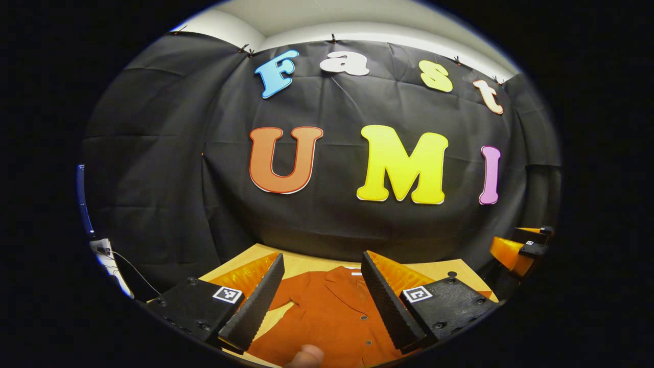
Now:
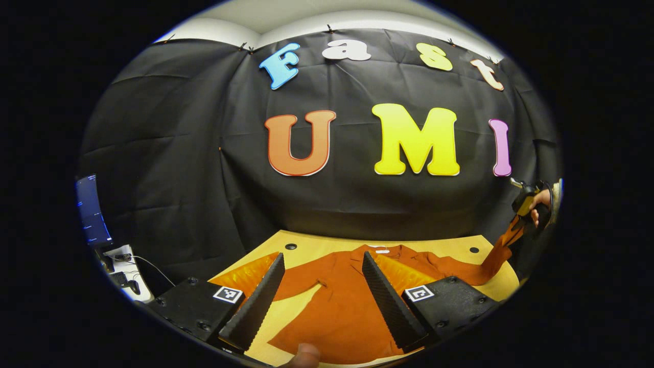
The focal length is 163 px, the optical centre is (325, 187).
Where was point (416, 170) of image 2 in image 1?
[399, 198]
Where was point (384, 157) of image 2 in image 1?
[368, 182]
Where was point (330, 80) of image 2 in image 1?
[322, 94]
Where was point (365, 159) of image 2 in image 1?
[347, 183]
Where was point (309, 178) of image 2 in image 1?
[289, 196]
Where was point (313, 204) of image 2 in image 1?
[290, 223]
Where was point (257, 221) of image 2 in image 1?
[233, 232]
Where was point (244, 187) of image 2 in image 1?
[223, 198]
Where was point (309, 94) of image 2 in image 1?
[299, 107]
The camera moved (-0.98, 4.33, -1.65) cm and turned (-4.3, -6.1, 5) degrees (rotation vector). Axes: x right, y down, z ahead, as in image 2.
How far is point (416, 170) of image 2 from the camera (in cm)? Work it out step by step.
Match in image 1: (399, 198)
Lens distortion: too large to triangulate
Depth by eye ≈ 51.7 cm
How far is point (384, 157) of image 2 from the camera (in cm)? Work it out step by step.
Match in image 1: (368, 182)
Lens distortion: too large to triangulate
Depth by eye ≈ 54.2 cm
